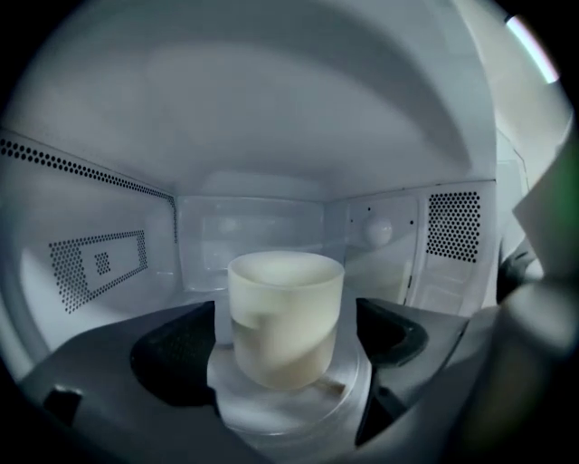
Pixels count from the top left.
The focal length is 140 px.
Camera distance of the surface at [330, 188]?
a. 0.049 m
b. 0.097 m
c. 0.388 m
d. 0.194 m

d. 0.194 m

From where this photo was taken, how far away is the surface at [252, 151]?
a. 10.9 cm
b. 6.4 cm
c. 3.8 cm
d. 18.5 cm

a. 10.9 cm

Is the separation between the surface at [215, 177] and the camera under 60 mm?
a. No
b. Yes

a. No

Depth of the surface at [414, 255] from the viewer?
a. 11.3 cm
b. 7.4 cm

a. 11.3 cm

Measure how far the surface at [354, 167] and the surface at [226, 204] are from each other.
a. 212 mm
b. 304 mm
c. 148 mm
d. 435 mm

a. 212 mm

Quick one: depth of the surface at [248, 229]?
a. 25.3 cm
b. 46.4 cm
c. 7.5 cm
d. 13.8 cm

a. 25.3 cm

